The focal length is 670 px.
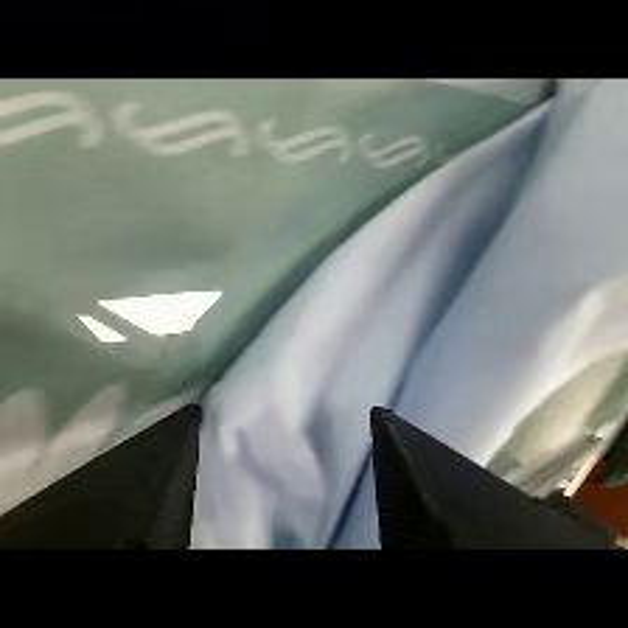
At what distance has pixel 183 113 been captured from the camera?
11.8 centimetres

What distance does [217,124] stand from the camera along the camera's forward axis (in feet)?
0.41

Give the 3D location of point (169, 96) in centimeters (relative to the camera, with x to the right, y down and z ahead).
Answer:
(-2.1, -3.9, 11.5)

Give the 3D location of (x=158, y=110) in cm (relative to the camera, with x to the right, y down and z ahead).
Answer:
(-2.3, -3.7, 11.5)

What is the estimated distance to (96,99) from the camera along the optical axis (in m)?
0.11

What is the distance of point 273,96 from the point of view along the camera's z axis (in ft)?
0.42

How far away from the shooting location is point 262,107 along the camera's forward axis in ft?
0.42

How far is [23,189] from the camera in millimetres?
106

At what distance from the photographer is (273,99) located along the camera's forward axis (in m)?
0.13

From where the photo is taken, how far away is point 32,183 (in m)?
0.11

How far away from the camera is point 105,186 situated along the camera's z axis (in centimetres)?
11.6
